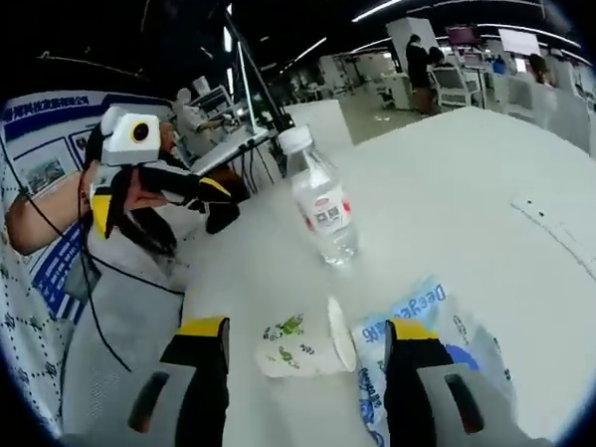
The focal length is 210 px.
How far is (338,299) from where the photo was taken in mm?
231

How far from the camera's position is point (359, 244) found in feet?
0.934

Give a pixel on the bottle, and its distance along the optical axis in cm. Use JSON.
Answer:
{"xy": [324, 208], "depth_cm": 21.1}

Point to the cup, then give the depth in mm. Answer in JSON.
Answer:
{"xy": [299, 347], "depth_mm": 145}

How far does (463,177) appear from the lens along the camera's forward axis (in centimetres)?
29.5

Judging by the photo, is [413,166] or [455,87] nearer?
[413,166]

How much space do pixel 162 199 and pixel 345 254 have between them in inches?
10.19

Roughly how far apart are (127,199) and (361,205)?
372 mm

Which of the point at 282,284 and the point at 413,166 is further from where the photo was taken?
the point at 413,166

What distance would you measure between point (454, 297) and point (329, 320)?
0.424 ft

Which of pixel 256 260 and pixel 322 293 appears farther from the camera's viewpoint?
pixel 256 260

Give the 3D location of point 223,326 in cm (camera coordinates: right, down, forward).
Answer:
(-3.9, 5.3, 9.5)

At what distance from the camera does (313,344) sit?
141 mm

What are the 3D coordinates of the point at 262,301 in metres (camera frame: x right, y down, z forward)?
(-0.050, 0.107, 0.273)

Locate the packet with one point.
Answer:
[382,332]

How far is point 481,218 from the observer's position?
0.217 metres

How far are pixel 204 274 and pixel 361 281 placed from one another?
0.975ft

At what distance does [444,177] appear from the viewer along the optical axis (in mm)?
317

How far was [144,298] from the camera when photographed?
0.925 ft

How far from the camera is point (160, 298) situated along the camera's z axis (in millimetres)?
311
